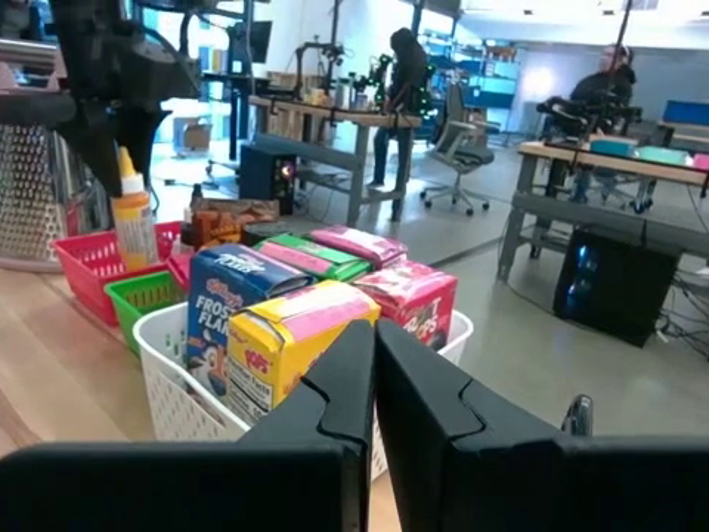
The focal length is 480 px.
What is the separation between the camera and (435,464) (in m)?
0.064

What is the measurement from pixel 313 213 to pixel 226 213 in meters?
2.390

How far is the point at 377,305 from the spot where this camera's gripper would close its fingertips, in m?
0.148

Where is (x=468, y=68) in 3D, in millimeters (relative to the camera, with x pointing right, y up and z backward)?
(923, 1595, -3891)

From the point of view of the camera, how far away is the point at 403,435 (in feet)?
0.257

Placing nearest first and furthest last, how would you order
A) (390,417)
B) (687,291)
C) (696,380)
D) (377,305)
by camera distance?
(390,417) < (377,305) < (696,380) < (687,291)

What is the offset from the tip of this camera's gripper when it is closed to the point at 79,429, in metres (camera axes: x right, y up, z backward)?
(-0.193, -0.091, -0.204)

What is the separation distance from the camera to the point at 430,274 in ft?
1.003

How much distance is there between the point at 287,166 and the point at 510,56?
86.88 inches

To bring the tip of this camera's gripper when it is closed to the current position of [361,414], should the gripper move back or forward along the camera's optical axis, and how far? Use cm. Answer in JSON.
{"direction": "back", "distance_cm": 4.5}

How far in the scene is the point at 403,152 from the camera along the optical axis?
2.646 meters

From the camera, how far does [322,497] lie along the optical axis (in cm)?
3.5

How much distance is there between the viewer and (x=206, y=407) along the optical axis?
0.240 meters

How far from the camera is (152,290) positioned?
0.415m

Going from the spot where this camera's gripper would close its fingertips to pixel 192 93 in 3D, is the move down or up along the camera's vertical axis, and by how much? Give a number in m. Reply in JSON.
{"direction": "up", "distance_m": 0.164}

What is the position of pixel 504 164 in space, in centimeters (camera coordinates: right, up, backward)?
(129.8, 87.8, -419.4)

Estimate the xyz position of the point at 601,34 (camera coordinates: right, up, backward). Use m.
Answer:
(1.766, 1.652, -3.451)

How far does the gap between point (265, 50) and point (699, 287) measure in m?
2.825

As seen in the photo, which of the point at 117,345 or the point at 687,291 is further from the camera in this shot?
the point at 687,291

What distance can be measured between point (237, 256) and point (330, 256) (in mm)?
61

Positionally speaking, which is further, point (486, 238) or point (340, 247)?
point (486, 238)

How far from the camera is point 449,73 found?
3.766 m

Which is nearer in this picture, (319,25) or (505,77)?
(319,25)

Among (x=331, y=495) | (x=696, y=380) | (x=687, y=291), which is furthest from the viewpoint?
(x=687, y=291)

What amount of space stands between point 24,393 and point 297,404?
1.193 feet

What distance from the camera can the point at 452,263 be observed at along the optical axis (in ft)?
8.313

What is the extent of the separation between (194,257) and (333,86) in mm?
2541
